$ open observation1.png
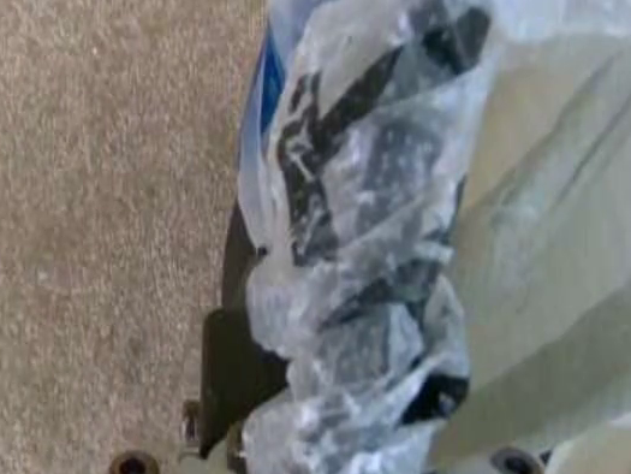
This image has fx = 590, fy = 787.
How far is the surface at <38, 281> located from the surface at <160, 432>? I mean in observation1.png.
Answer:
9.8 cm
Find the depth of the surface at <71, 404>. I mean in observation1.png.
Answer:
31.7 cm
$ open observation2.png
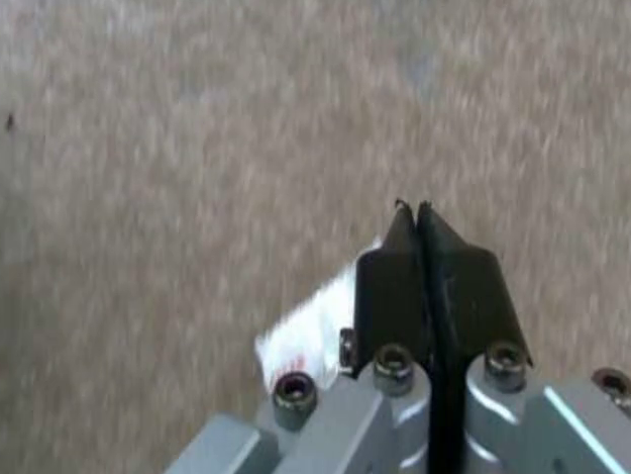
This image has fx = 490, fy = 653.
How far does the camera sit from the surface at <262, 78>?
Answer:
21.5 cm
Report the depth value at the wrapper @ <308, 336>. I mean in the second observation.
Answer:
15.5 cm
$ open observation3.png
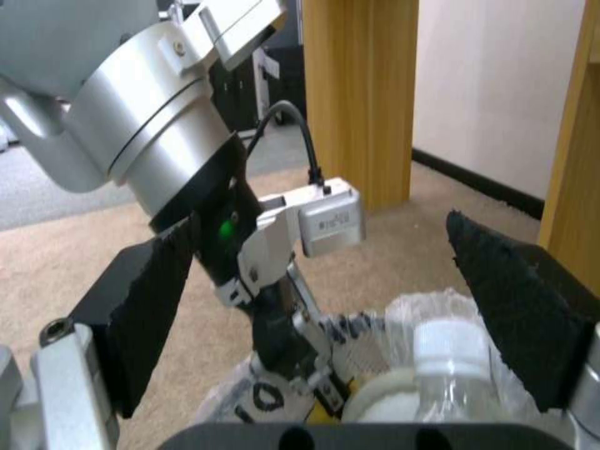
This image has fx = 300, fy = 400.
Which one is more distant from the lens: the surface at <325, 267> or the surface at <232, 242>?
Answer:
the surface at <325, 267>
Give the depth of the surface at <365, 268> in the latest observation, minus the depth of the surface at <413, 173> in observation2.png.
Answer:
63.5 cm
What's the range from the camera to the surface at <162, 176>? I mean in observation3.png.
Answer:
14.7 cm
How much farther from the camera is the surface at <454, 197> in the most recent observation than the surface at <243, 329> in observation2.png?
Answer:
90.9 cm
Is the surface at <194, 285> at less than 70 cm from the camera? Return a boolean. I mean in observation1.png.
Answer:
true
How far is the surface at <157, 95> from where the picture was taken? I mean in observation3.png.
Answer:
14.2 cm
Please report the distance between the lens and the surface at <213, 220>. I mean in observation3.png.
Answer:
15.7 cm
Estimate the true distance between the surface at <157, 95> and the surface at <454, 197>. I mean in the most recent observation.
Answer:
111.9 cm
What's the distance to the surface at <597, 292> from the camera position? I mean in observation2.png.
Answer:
15.4 cm
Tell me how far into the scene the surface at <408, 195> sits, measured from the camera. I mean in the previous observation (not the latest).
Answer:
18.0 cm
